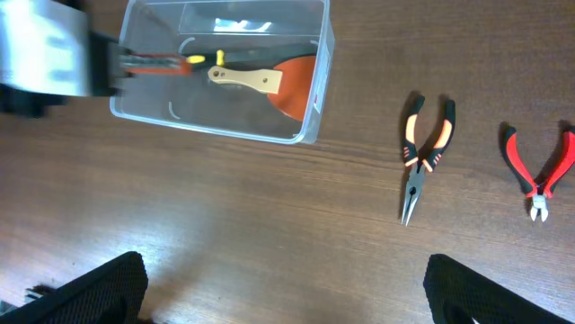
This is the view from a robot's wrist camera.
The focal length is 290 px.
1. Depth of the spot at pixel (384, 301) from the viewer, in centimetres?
38.3 cm
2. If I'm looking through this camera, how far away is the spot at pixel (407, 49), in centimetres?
39.4 cm
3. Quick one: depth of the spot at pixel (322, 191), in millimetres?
421 mm
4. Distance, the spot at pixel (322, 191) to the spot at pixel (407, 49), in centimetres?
22.6 cm
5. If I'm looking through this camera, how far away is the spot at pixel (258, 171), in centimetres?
45.8 cm
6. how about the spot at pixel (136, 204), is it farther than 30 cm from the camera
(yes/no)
yes
